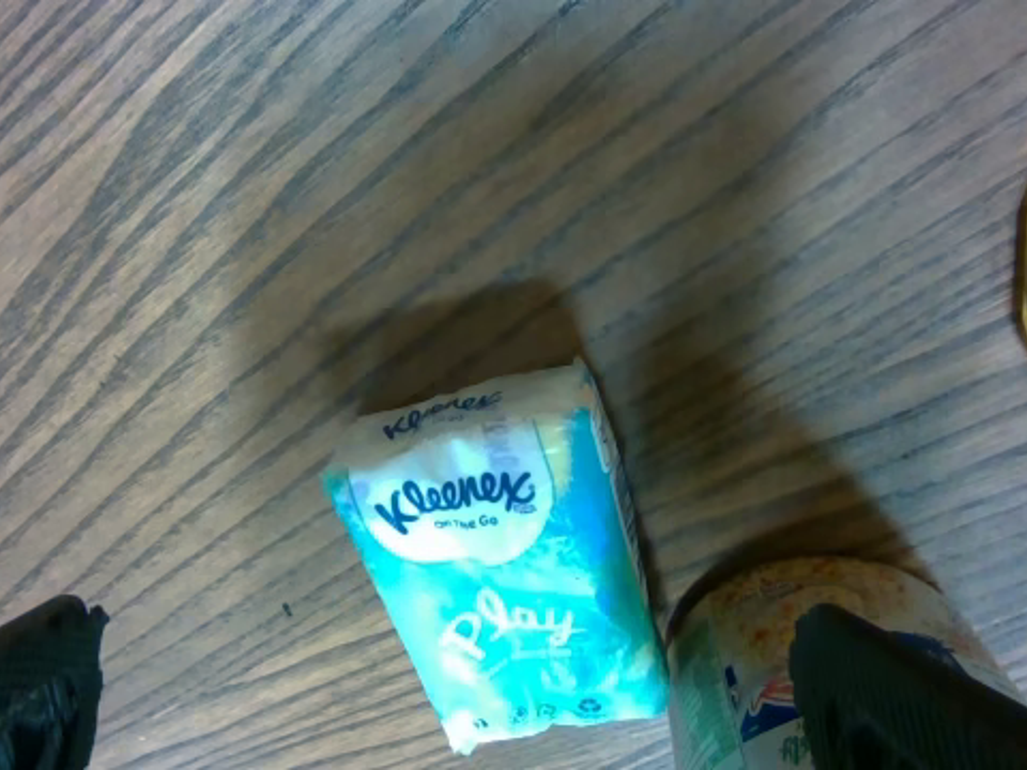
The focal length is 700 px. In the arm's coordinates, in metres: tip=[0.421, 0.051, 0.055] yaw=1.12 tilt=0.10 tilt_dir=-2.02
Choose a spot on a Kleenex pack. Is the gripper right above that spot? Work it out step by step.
Kleenex pack: pixel (476, 480)
Going straight down, the gripper lands at: (481, 499)
Error right in the picture ≈ -0.001 m
Error up in the picture ≈ 0.003 m
Picture right, in the arm's axes = (cos(yaw), sin(yaw)) = (cos(1.12), sin(1.12)) = (0.436, 0.900)
Picture up, in the arm's axes = (-sin(yaw), cos(yaw)) = (-0.900, 0.436)
Move = error right × picture right + error up × picture up = -0.001 × (0.436, 0.900) + 0.003 × (-0.900, 0.436) = (-0.003, 0.000) m
Goal = tip + move = (0.421, 0.051) + (-0.003, 0.000) = (0.418, 0.051) m
Length of the move = √((-0.003)² + 0.000²) = 0.003 m
Lined up (within 0.02 m)? 0.003 < 0.02, so yes
